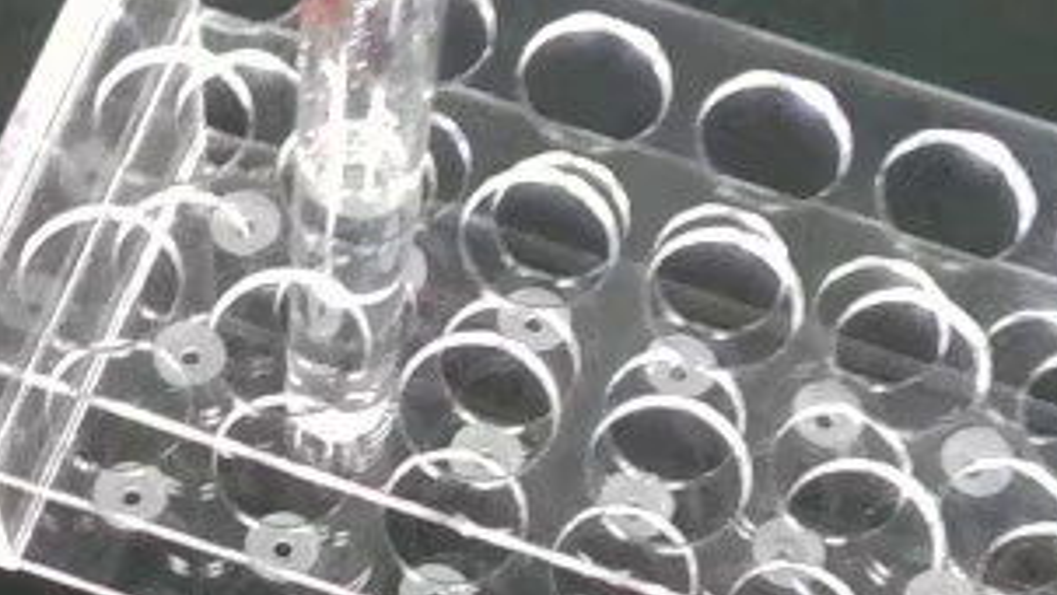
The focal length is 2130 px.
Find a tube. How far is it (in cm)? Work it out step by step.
Location: (362, 134)
Opposite edges: (303, 51), (439, 62)
Size in pixels = √((439 - 303)² + (62 - 51)²) = 136 px
Real size ≈ 1.6 cm
Depth = focal length · real size / size in pixels = 2130 · 1.6 / 136 = 25.1 cm
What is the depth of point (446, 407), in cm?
28.9
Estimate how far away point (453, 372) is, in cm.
28.8
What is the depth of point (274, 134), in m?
0.297
